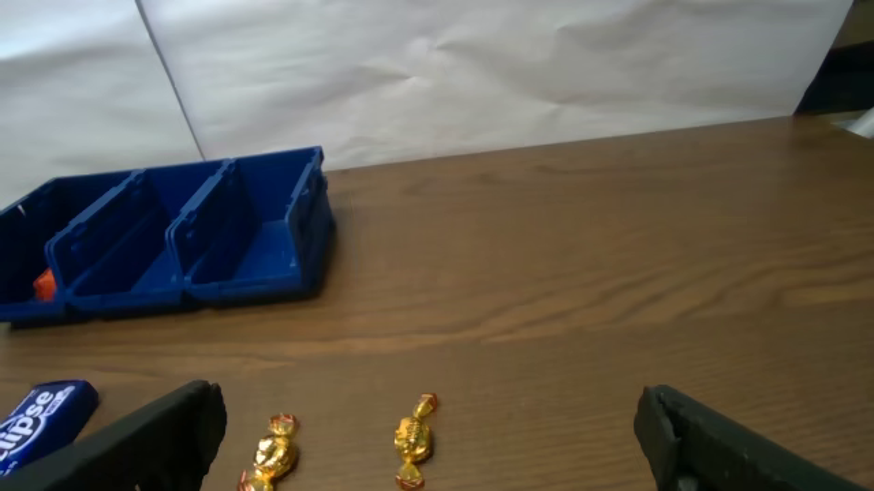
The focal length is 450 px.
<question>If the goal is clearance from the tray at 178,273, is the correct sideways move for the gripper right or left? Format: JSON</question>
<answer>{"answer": "right"}</answer>
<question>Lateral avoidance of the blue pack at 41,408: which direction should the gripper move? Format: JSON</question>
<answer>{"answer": "right"}</answer>
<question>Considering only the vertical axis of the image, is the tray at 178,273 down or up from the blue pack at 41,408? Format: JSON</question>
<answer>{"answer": "up"}</answer>
